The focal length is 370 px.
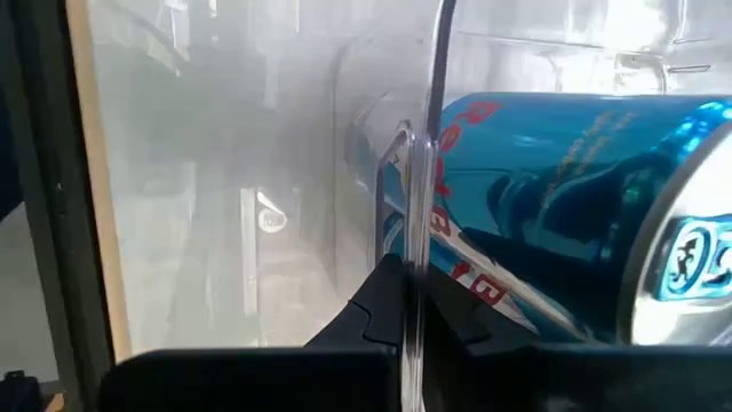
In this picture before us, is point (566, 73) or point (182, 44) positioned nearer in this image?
point (182, 44)

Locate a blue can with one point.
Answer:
[549, 196]

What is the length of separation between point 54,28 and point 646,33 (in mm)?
310

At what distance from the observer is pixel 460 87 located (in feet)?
0.648

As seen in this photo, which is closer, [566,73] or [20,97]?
[20,97]

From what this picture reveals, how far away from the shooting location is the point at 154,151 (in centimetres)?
15.8

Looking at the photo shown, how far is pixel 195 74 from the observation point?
6.10 inches

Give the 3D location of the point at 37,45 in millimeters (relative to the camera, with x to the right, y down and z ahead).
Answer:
(-121, -58, 133)

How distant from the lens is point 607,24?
8.69 inches

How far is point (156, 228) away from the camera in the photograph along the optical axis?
168 mm

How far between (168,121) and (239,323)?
0.107 meters

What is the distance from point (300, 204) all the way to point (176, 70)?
80 mm

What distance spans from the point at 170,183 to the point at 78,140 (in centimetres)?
3.7

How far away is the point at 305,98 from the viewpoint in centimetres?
17.4

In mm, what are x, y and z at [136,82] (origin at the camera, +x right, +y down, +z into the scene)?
(-96, -50, 149)

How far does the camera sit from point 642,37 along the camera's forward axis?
23.3cm

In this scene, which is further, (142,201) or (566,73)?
(566,73)

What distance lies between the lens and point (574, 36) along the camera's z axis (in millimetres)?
215
